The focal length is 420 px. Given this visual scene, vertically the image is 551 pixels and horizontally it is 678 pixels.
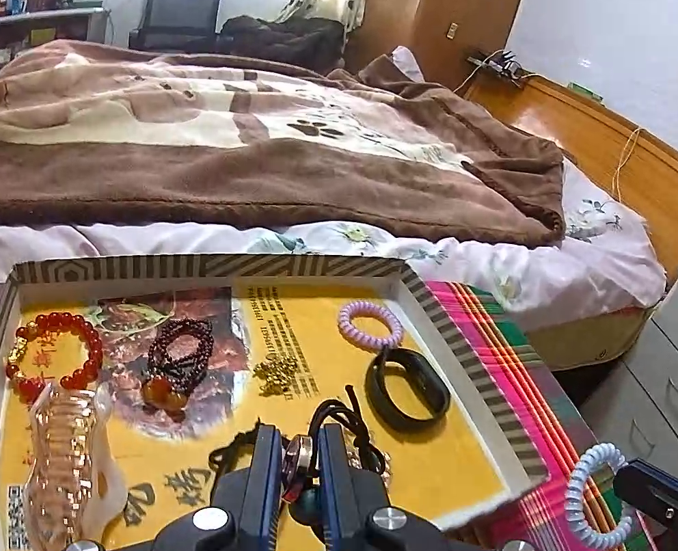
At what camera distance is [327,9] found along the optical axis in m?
2.237

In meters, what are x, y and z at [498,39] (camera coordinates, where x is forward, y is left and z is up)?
(1.876, -0.864, 1.272)

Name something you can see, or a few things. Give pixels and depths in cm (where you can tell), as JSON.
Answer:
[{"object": "black wristband", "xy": [407, 390], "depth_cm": 29.3}, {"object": "black cord necklace", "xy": [342, 431]}, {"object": "shallow tray", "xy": [471, 369], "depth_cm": 29.7}, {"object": "red bead bracelet", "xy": [58, 355]}, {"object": "dark bead string", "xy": [181, 352]}, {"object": "purple spiral band", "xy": [370, 325]}]

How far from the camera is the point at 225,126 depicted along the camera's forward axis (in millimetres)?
806

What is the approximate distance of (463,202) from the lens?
85.6 centimetres

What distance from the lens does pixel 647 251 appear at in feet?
3.114

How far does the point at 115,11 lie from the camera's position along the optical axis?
184.5 centimetres

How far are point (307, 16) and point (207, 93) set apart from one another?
5.709 ft

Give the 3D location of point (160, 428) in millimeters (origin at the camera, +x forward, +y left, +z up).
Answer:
(210, 100, -85)

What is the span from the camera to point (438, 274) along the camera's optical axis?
22.39 inches

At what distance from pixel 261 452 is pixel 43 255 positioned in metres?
0.413

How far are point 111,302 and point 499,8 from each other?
2.319 metres

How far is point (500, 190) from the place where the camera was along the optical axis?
3.329 ft

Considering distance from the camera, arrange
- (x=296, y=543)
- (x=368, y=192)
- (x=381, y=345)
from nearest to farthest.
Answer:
(x=296, y=543)
(x=381, y=345)
(x=368, y=192)

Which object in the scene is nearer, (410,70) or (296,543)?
(296,543)

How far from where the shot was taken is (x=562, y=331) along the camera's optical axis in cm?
77.0

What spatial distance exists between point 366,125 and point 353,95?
0.500m

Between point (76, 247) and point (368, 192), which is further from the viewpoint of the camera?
point (368, 192)
